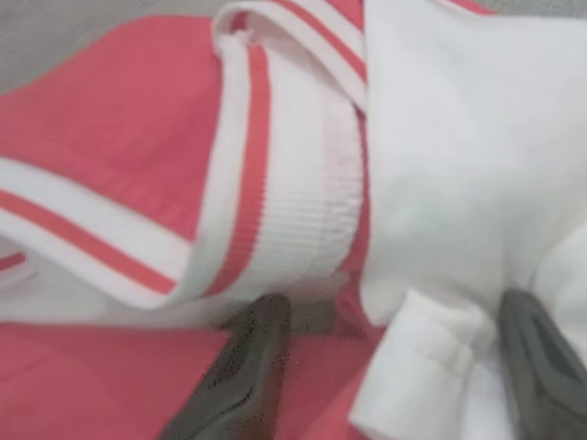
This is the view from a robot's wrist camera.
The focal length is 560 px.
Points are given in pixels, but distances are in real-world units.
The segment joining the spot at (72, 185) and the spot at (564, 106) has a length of 8.6 centimetres.
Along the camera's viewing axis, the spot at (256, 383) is 8.2 centimetres out.
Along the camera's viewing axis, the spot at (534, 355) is 7.9 centimetres out.
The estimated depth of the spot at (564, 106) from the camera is 9.1 centimetres.
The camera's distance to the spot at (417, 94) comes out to 9.4 centimetres.
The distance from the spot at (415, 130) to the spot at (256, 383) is 4.6 centimetres.
